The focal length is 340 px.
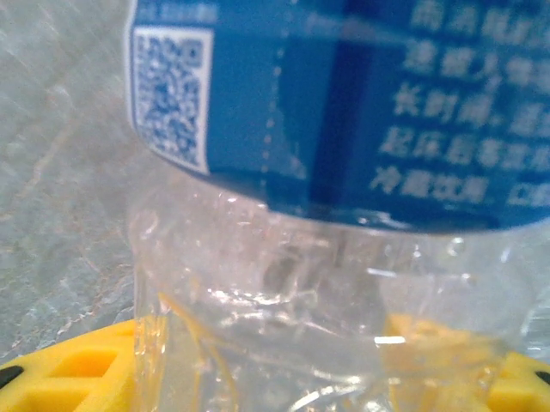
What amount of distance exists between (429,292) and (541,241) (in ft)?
0.15

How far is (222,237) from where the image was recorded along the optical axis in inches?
6.27

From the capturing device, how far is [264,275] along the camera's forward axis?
5.92 inches

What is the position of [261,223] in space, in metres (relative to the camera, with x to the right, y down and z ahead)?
(-0.004, 0.008, 0.154)

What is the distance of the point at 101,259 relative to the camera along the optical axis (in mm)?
180

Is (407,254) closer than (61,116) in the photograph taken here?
Yes

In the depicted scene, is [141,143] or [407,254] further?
[141,143]

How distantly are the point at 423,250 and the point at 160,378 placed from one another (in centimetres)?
11.3

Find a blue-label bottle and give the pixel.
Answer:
(344, 103)

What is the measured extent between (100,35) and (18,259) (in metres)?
0.14

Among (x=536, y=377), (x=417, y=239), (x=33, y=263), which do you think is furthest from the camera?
(x=33, y=263)

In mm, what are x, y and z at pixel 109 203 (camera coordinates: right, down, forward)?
(-85, -2, 177)

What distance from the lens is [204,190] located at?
162mm

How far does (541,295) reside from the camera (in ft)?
0.42

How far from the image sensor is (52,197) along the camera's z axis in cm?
18.6

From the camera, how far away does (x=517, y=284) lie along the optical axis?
13.0cm

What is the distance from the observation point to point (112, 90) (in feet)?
0.56

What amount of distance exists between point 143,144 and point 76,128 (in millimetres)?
44
